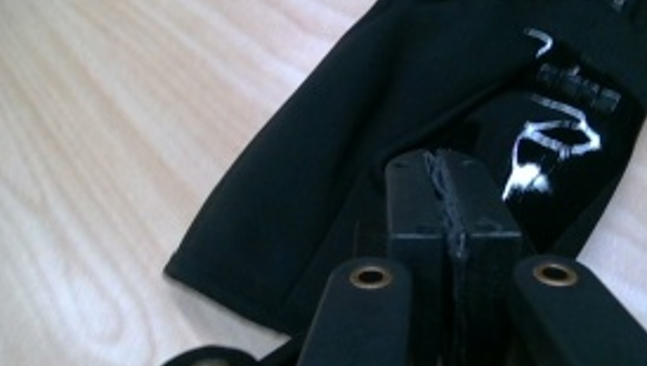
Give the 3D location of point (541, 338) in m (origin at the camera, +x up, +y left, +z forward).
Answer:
(-0.018, -0.026, 0.059)

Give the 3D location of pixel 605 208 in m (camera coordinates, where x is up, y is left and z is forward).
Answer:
(-0.008, -0.081, 0.139)

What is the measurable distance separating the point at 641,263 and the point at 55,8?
24.0cm

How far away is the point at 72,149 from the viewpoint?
0.188 meters

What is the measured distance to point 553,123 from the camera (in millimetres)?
144

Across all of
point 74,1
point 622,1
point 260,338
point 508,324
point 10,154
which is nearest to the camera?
point 508,324

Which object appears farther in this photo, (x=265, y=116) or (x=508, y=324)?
(x=265, y=116)

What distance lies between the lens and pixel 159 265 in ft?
0.532

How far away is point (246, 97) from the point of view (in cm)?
18.5

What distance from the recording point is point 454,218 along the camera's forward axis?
7.9 centimetres

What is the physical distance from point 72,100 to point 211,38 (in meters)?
0.055

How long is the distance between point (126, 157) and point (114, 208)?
0.063 feet

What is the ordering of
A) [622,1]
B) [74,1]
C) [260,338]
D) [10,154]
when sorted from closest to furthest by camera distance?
[260,338] → [622,1] → [10,154] → [74,1]

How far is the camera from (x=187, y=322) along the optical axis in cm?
15.3

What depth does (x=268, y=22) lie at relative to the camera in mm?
201

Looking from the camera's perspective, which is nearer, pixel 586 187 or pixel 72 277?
pixel 586 187

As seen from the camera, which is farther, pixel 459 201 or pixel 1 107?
pixel 1 107

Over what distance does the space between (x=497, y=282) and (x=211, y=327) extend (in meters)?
0.097

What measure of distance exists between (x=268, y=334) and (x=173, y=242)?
48 millimetres

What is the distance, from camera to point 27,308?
16.4 centimetres

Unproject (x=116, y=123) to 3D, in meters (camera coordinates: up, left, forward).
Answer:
(0.021, 0.072, 0.190)

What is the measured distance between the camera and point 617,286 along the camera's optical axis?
13.3cm

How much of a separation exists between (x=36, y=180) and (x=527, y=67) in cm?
16.7
